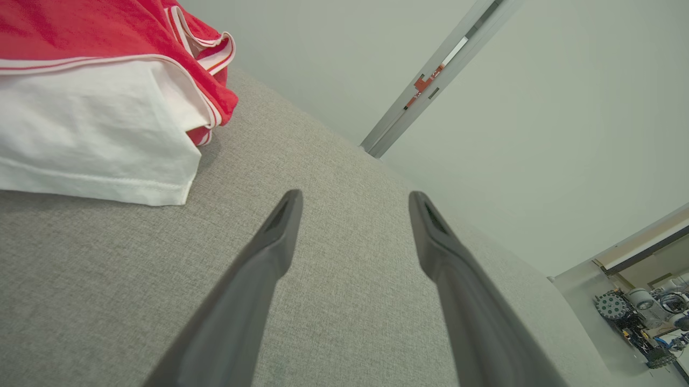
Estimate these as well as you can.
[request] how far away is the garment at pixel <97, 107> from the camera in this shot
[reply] approx. 0.137m
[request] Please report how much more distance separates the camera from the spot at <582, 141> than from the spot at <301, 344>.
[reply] approx. 0.547m
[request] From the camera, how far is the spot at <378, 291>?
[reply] approx. 0.249m
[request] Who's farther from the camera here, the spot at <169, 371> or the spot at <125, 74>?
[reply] the spot at <125, 74>
